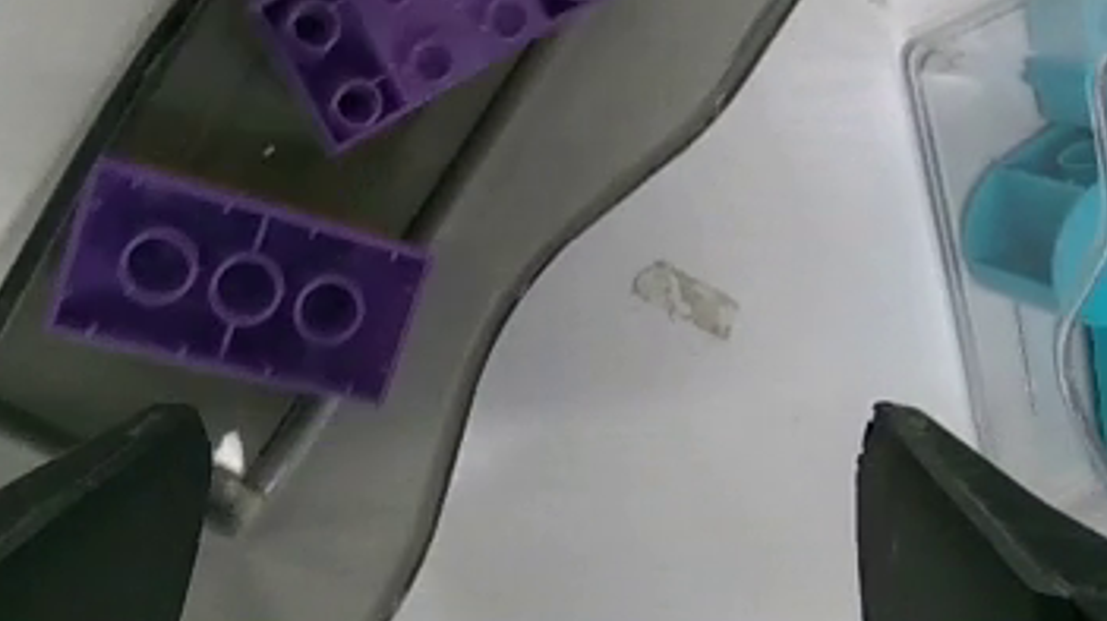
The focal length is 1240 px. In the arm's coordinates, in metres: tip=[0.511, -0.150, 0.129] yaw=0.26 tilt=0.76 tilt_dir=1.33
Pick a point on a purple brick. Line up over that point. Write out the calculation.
Purple brick: at (200, 275)
Spot straight below the gripper: (311, 292)
Gap right in the picture ~ -0.020 m
Gap up in the picture ~ 0.004 m
Picture right, in the arm's axes = (cos(yaw), sin(yaw)) = (cos(0.26), sin(0.26)) = (0.966, 0.257)
Picture up, in the arm's axes = (-sin(yaw), cos(yaw)) = (-0.257, 0.966)
Move = gap right * picture right + gap up * picture up = -0.020 * (0.966, 0.257) + 0.004 * (-0.257, 0.966) = (-0.020, -0.001) m
Target = tip + move = (0.511, -0.150) + (-0.020, -0.001) = (0.491, -0.151) m
Distance to move = sqrt((-0.020)**2 + (-0.001)**2) = 0.02002 m
Lined up before moving (within 0.02 m)? 0.02002 >= 0.02, so no
